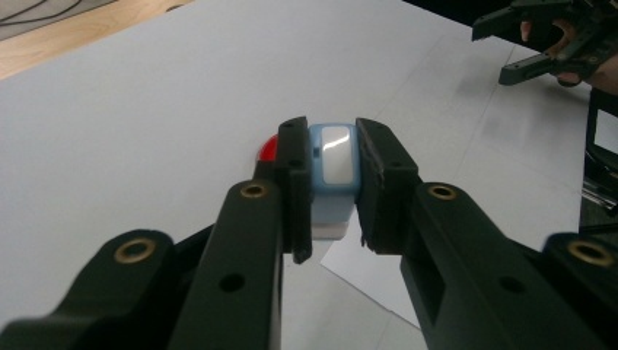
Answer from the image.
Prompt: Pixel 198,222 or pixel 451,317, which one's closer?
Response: pixel 451,317

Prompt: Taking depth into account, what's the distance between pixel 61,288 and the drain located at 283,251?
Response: not in the image

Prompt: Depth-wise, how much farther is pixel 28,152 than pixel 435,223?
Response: 176 millimeters

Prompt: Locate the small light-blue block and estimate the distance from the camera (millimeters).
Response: 333,159, 105 millimeters

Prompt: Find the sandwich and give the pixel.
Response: not visible

